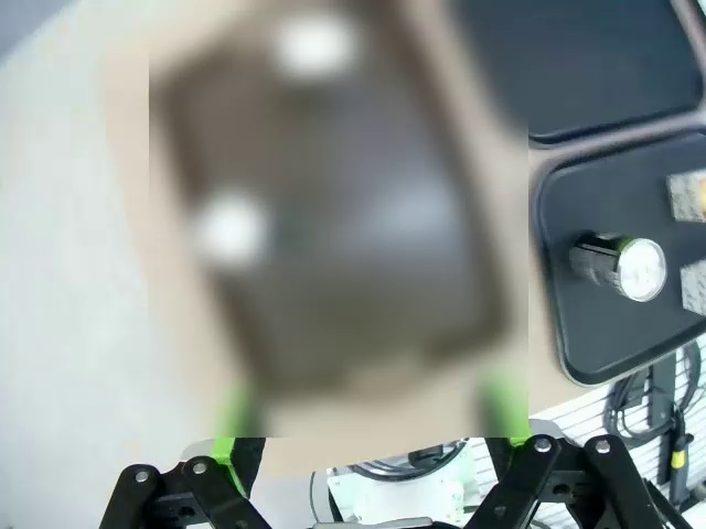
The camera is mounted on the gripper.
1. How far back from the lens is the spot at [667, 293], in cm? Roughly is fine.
39 cm.
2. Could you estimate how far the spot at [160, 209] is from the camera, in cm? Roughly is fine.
41 cm.
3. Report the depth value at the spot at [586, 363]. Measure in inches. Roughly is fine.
16 in.
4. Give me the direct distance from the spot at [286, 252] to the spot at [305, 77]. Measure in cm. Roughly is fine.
18 cm.
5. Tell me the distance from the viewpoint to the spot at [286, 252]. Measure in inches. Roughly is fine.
16 in.
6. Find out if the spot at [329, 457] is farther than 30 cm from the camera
Yes.
